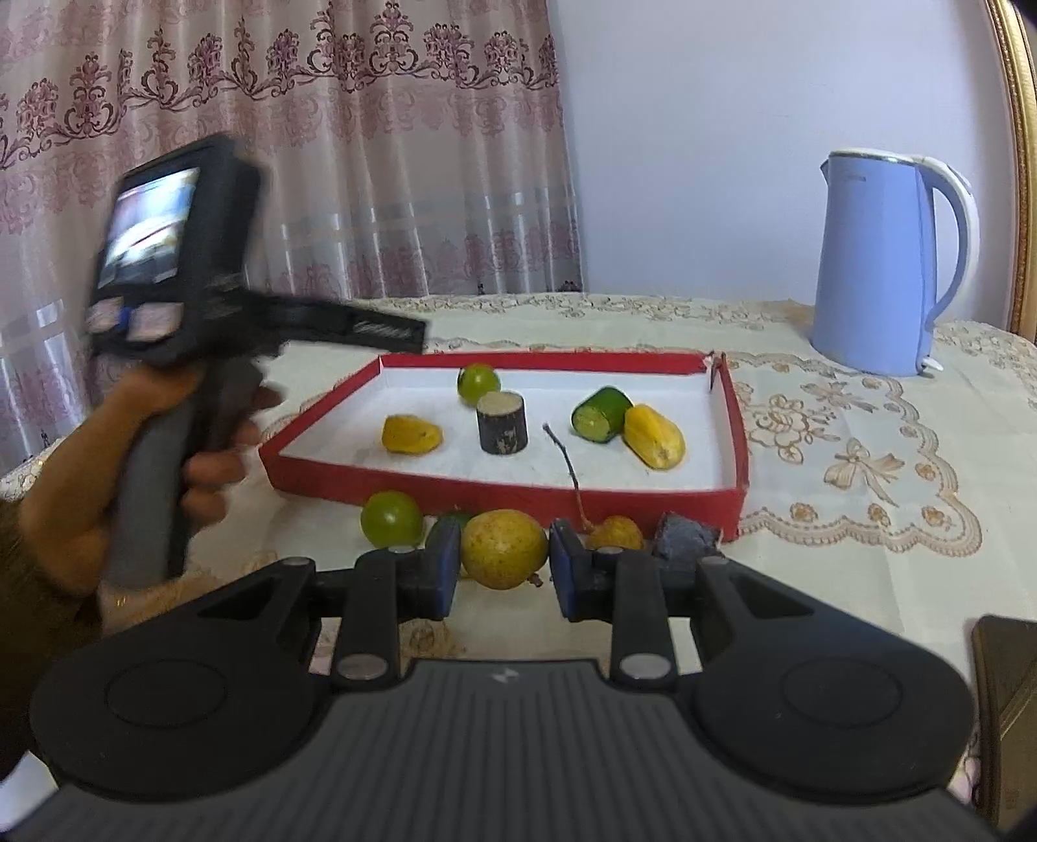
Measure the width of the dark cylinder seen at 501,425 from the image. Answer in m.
approx. 0.032 m
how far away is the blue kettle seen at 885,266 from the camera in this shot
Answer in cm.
approx. 34.9 cm
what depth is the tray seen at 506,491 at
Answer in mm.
approx. 250 mm
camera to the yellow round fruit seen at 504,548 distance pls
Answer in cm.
approx. 12.7 cm
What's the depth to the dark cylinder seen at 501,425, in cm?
approx. 32.3 cm
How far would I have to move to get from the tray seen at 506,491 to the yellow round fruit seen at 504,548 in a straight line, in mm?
approx. 123 mm
